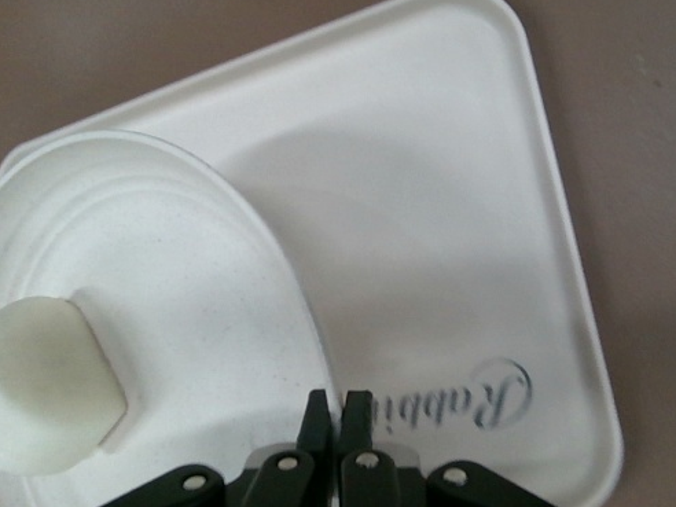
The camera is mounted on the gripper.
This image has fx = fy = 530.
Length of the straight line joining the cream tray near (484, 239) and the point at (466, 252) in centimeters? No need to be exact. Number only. 1
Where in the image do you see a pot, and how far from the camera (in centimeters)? Not in this picture.
